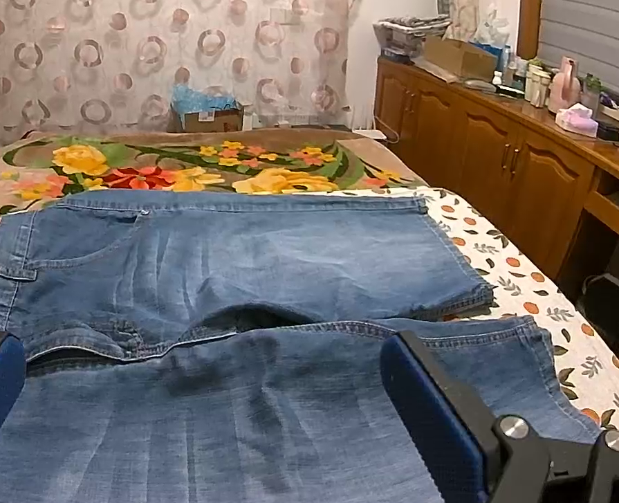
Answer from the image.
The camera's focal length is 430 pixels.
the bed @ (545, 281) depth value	46.0 centimeters
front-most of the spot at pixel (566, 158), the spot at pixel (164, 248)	The spot at pixel (164, 248)
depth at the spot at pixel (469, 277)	43.7 centimeters
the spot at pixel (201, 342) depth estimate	27.5 centimeters
